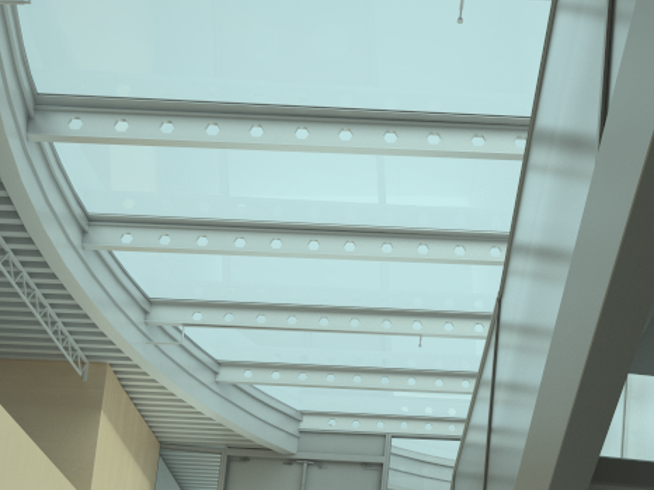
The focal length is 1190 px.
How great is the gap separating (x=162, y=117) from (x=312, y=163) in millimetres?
1173

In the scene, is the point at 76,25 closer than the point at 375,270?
Yes

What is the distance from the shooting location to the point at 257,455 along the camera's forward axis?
14803 mm

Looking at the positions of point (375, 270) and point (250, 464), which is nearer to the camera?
point (375, 270)

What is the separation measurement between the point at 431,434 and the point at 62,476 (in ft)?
18.2

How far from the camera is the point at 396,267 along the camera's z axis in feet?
36.0

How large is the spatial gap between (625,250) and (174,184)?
8.80 m

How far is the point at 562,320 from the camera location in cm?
155

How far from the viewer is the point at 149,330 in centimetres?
1200

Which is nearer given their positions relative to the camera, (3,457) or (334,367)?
(3,457)

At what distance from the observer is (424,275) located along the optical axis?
36.4ft

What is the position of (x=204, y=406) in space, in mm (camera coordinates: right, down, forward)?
(-1342, 1693, 13168)

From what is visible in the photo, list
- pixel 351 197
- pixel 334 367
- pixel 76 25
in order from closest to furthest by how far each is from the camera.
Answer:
pixel 76 25 < pixel 351 197 < pixel 334 367

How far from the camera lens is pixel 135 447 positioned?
13.5 metres

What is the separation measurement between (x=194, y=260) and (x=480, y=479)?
27.1 feet

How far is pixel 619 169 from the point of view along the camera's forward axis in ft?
4.08

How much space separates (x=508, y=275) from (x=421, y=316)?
9.11 meters

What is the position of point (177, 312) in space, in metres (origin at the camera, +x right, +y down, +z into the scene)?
(-1.43, 0.65, 11.96)

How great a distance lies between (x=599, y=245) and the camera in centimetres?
131

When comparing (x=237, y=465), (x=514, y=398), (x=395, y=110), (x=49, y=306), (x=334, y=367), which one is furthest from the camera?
(x=237, y=465)

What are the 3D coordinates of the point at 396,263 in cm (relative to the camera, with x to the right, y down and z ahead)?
(61, 16, 1090)

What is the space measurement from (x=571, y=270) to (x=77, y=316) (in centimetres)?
999

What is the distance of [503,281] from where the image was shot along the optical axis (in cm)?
293
